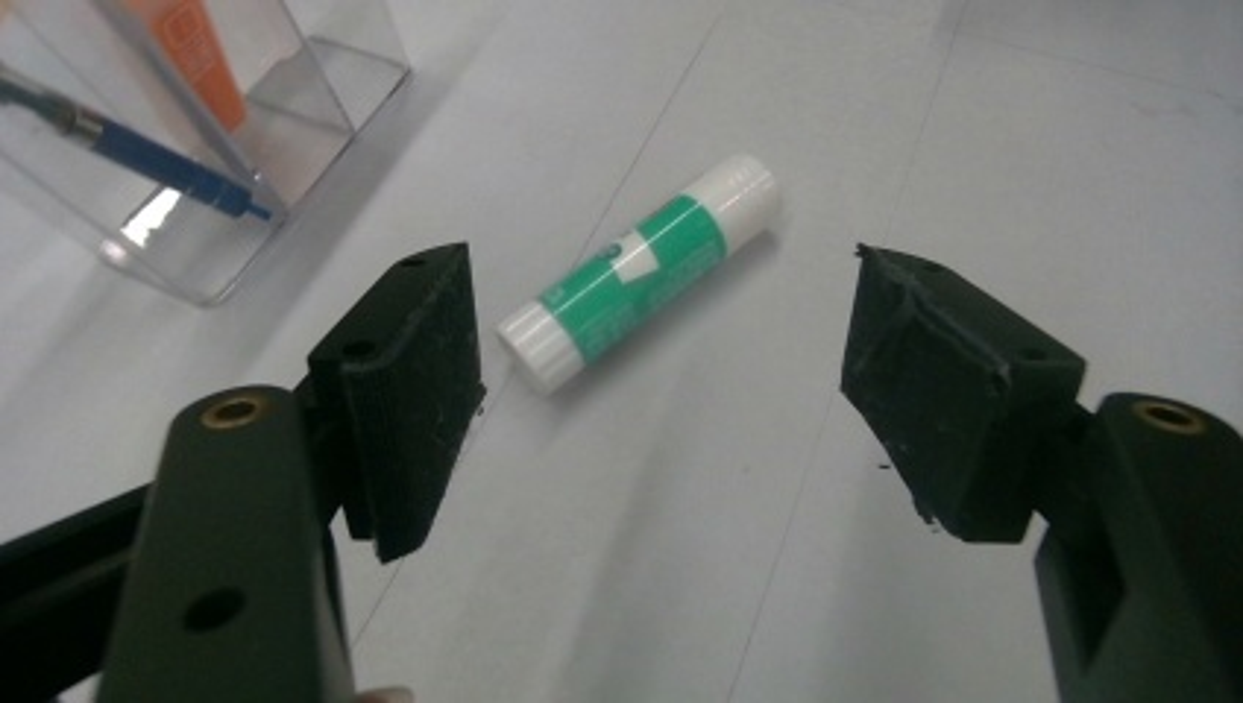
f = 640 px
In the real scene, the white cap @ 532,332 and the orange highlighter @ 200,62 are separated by 12.1 centimetres, point to point.
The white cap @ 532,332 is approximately 1.5 centimetres in width.
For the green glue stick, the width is 2.3 centimetres.
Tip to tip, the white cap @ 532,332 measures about 2.3 centimetres.
